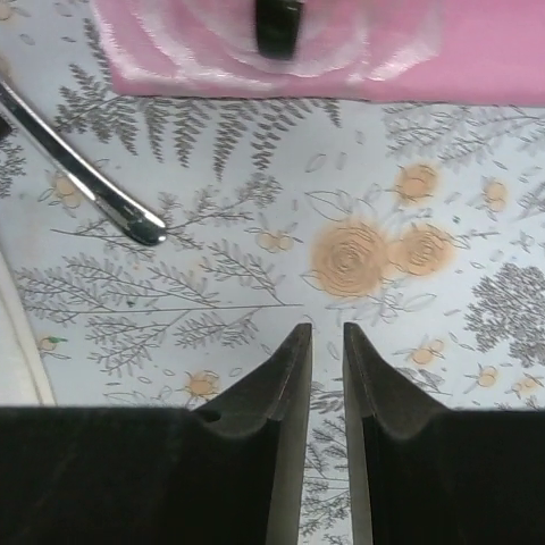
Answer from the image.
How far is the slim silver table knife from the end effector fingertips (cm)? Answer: 14.0 cm.
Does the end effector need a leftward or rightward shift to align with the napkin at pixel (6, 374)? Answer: Left.
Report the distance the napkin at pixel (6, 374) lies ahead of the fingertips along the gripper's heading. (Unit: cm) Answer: 4.0 cm.
